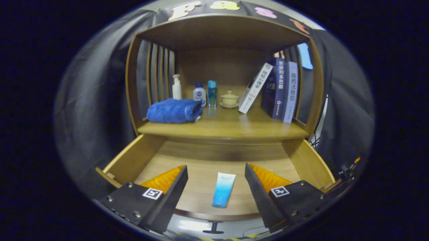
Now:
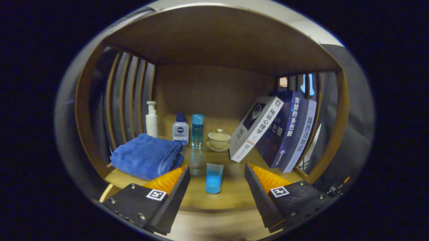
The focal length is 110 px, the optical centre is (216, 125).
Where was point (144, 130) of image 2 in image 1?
[171, 96]
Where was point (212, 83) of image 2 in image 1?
[221, 60]
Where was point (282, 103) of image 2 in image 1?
[271, 66]
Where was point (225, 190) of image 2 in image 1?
[234, 125]
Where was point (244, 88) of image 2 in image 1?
[246, 62]
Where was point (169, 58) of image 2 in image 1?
[185, 45]
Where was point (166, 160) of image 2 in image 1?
[191, 104]
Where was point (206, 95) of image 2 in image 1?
[217, 69]
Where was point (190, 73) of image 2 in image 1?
[202, 54]
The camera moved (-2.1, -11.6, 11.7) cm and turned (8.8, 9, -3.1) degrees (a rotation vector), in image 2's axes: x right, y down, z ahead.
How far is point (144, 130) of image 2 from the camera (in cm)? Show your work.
In image 1: (171, 96)
Lens distortion: too large to triangulate
Depth ~ 34.1 cm
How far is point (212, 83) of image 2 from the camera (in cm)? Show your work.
In image 1: (221, 60)
Lens distortion: too large to triangulate
Depth ~ 40.9 cm
